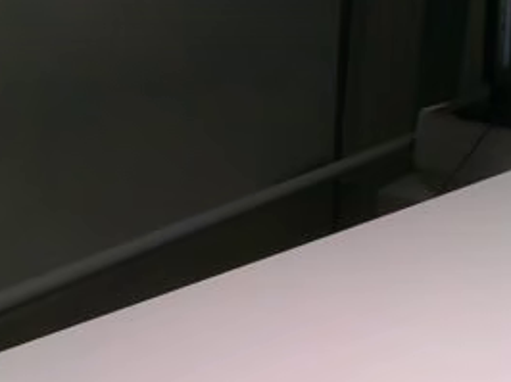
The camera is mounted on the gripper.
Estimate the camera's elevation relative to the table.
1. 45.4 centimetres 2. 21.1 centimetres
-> 2
